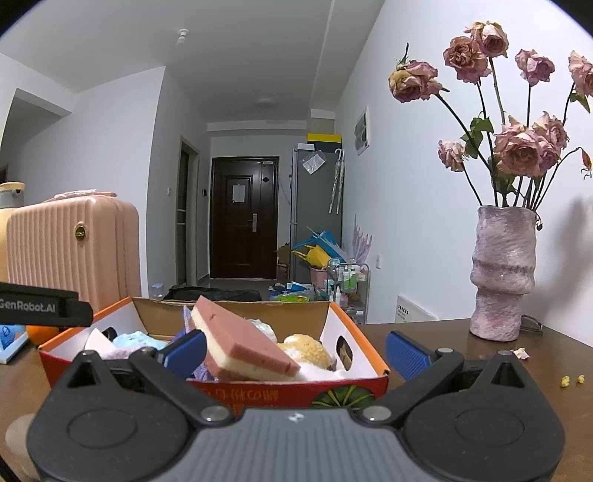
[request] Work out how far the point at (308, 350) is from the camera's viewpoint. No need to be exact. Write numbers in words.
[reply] Twenty-nine centimetres
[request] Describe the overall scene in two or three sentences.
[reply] A robot gripper with blue pads hovers at a brown table holding an open cardboard box filled with assorted soft-looking items. A vase of drooping pink roses stands on the right, and a pink ribbed suitcase is on the left. Behind the table, a white-walled room leads back to a dark door, with household clutter near a tall grey cabinet or fridge.
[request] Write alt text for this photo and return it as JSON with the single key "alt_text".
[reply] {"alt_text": "View past a robot gripper of a table with an open box of mixed items, a vase of faded pink roses and a pink suitcase in a white-walled home."}
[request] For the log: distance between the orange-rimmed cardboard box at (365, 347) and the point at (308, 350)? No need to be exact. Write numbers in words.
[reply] Six centimetres
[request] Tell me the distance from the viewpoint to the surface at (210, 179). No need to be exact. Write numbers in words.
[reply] Four hundred forty-four centimetres
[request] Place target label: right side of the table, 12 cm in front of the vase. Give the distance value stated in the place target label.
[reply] 12 cm
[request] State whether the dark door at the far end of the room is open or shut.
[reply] Shut
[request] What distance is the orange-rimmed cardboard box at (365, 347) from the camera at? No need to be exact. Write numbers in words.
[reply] Twenty-five centimetres
